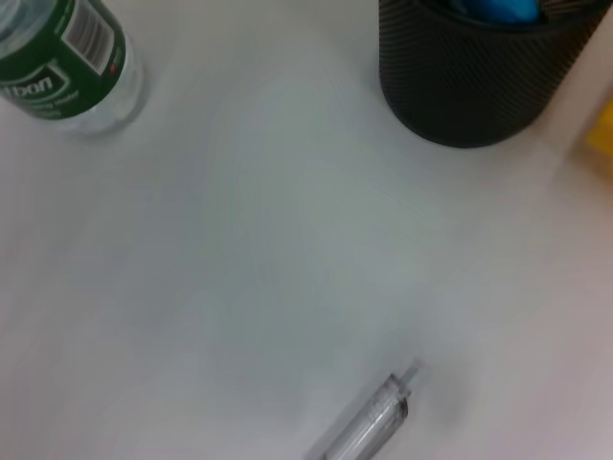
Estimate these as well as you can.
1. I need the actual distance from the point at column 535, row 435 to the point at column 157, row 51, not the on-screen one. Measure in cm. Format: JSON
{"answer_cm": 24.4}
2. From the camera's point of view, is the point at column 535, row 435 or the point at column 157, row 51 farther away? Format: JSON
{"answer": "point at column 157, row 51"}
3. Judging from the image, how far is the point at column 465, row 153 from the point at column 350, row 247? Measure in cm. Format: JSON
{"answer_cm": 6.7}
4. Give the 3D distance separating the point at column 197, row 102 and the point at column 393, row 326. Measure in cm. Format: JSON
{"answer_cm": 14.0}
